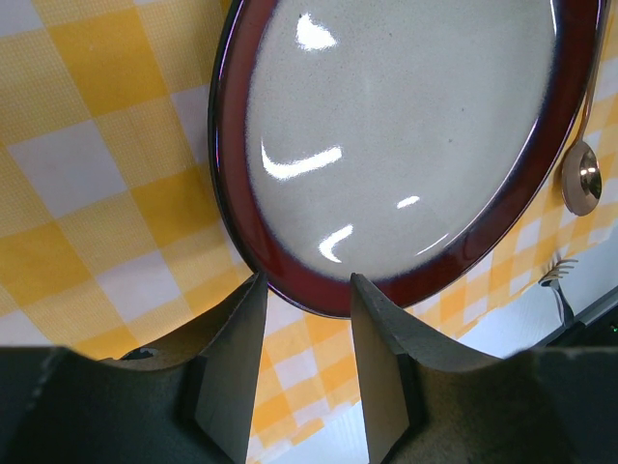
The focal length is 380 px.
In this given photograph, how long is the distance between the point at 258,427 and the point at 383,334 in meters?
0.189

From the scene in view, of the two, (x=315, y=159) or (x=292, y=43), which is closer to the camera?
(x=292, y=43)

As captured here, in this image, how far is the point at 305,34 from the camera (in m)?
0.131

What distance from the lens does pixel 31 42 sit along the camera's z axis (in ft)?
0.340

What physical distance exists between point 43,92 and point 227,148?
0.055 meters

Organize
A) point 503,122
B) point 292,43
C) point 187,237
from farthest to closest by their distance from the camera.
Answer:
point 503,122
point 187,237
point 292,43

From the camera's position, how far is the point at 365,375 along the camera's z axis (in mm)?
114

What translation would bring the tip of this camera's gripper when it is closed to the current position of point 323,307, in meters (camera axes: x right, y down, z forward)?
(0.008, 0.017, 0.036)

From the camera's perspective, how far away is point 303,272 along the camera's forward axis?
181 millimetres

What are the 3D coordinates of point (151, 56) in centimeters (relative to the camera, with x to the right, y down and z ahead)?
(-5.1, -5.7, 11.8)

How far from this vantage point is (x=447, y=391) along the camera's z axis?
0.046 m

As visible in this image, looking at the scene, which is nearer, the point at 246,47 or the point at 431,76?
the point at 246,47

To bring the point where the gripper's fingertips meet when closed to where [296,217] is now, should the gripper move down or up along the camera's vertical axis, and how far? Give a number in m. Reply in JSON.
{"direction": "up", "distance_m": 0.026}

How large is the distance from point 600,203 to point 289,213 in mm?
298

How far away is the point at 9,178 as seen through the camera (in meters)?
0.115

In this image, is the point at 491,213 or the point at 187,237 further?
the point at 491,213

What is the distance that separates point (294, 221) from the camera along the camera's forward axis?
16.8cm

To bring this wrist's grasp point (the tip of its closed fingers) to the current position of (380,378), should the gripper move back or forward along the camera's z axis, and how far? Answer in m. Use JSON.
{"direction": "back", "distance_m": 0.061}

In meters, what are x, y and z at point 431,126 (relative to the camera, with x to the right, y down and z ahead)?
(0.056, -0.053, 0.178)

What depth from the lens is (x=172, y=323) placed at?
169 mm

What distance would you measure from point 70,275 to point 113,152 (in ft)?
0.161

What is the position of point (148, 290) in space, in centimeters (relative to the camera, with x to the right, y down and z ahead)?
(-6.7, 2.2, 15.5)

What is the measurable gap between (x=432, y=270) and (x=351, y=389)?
107 mm

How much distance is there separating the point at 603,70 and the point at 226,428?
28.5 centimetres

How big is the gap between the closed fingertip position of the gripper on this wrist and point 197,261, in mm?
49

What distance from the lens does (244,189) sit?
144 mm

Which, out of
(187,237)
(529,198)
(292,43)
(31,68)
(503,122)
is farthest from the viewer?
(529,198)
